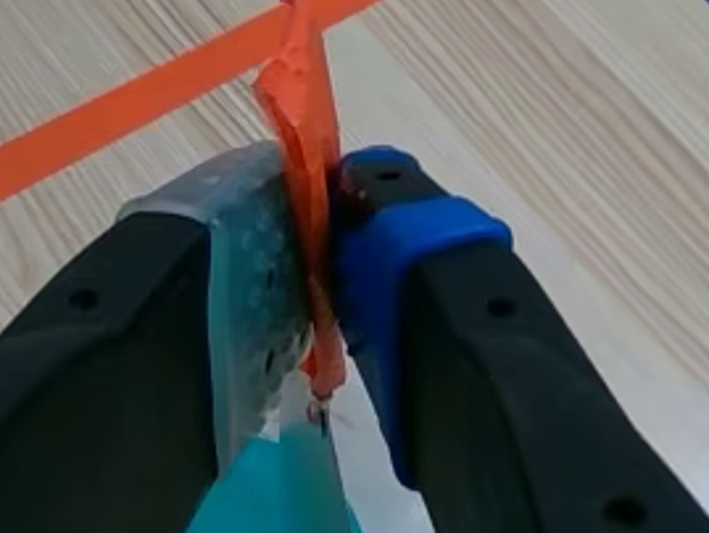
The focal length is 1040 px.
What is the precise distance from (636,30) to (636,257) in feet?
0.38

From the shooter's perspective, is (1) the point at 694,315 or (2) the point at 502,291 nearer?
(2) the point at 502,291

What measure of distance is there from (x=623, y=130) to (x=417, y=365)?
0.35m

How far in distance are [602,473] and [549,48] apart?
0.39 m

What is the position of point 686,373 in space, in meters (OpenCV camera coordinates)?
(0.124, 0.040, 0.383)

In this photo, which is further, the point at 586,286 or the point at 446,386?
the point at 586,286

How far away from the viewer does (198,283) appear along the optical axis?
10.1 cm

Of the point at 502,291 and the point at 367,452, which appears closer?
the point at 502,291

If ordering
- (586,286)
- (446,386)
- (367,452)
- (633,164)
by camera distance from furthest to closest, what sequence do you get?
(633,164), (586,286), (367,452), (446,386)

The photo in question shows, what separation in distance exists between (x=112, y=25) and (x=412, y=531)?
22.6 centimetres

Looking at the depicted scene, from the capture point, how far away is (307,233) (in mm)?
124

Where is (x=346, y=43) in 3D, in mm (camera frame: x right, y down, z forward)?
(-3, -92, 421)

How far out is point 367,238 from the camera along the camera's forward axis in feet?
0.36

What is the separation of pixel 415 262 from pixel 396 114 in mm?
317

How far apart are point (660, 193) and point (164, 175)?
197 mm

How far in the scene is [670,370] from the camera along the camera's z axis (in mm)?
383

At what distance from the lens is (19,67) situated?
391 millimetres

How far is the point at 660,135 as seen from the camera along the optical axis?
42.8cm

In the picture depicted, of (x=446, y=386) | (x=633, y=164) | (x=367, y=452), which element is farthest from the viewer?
(x=633, y=164)

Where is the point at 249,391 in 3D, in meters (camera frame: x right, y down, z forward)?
(-0.012, 0.014, 0.119)

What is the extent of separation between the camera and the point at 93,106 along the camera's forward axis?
39.0cm

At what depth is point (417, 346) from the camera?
0.10 m

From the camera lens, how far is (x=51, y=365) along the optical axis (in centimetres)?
8.1
